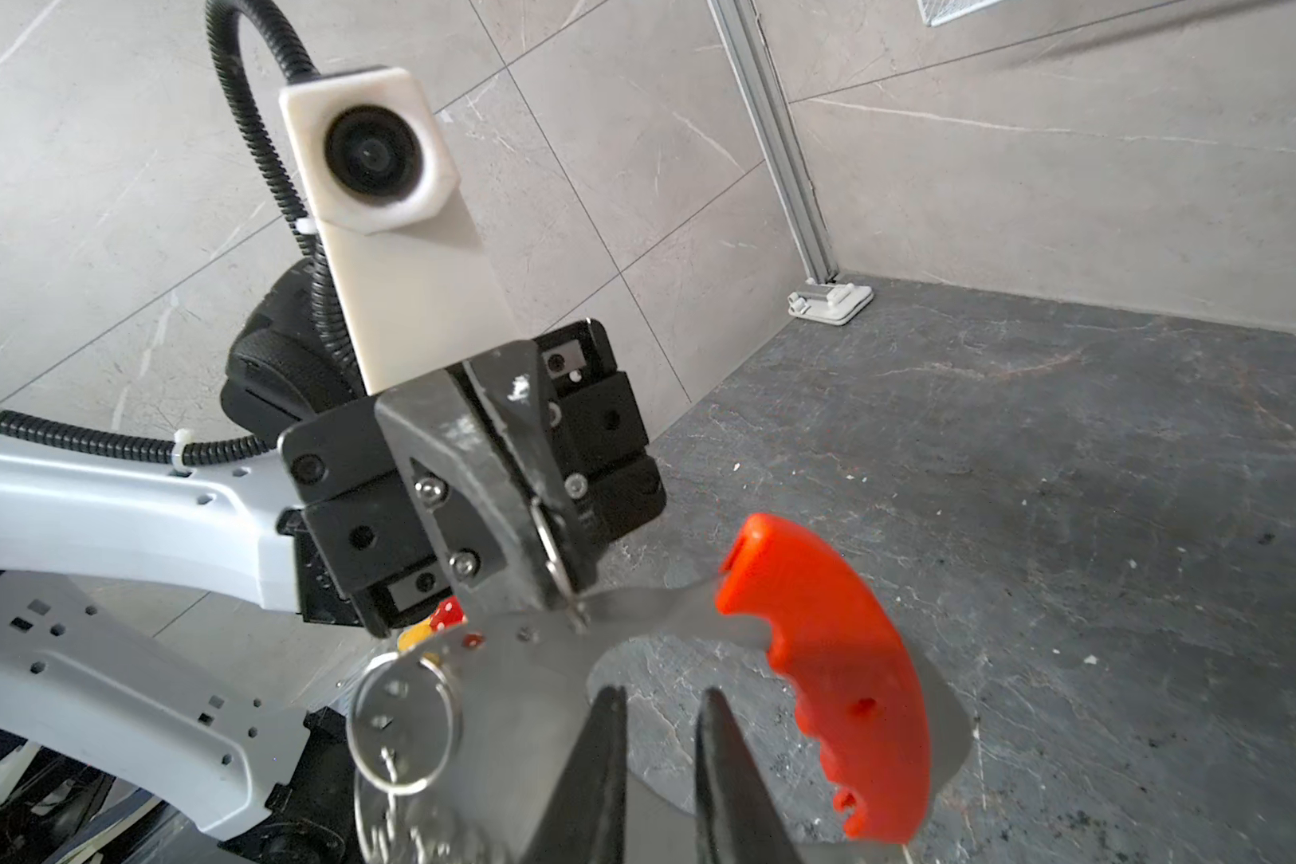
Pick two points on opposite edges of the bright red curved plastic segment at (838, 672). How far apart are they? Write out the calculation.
Physical size ≈ 2.2 cm
Endpoints: (797, 696), (900, 638)
Apparent size = √((900 - 797)² + (696 - 638)²) = 118 px
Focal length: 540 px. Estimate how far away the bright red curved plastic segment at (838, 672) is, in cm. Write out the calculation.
Distance from the camera = focal length · physical size / apparent size = 540 · 2.2 / 118 = 10.1 cm
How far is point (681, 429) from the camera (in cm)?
69.8
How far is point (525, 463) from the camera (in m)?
0.11
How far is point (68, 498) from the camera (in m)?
0.23
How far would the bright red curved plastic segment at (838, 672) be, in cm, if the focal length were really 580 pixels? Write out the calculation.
Distance from the camera = focal length · physical size / apparent size = 580 · 2.2 / 118 = 10.8 cm
